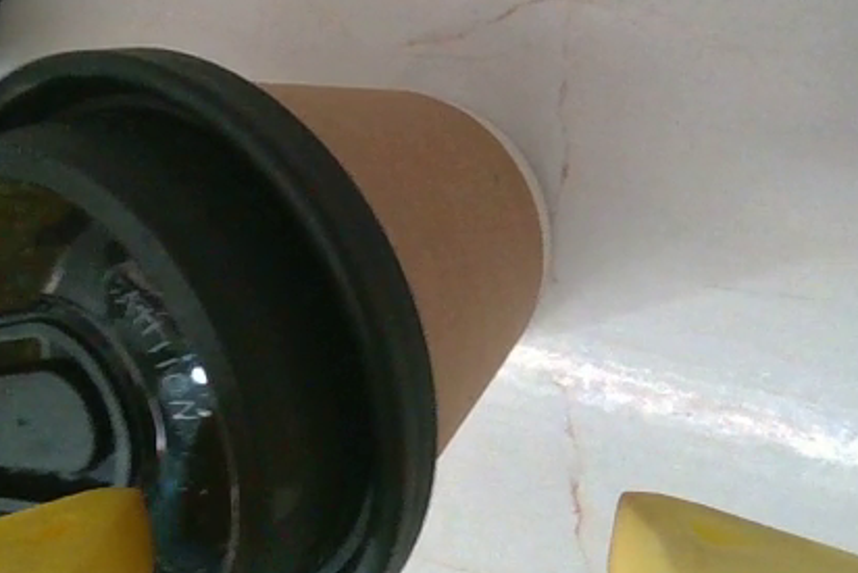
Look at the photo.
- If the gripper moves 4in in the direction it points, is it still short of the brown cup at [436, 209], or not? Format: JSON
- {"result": false}
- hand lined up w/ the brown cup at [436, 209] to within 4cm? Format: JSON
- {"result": true}
